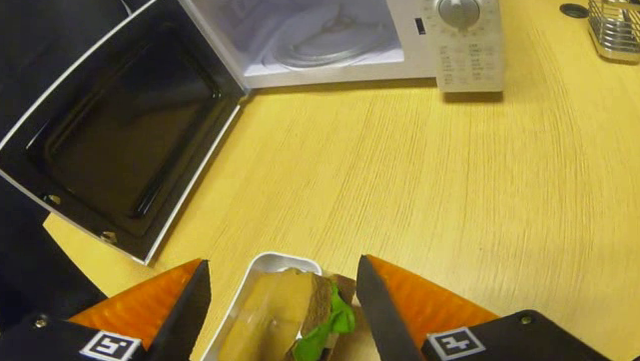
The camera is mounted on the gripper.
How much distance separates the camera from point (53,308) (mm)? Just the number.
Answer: 870
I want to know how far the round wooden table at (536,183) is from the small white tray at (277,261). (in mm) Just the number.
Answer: 244
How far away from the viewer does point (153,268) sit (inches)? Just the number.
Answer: 14.3
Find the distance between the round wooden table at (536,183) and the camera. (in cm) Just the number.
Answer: 25.4
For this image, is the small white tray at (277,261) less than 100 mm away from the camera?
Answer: no
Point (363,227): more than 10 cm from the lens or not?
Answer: yes
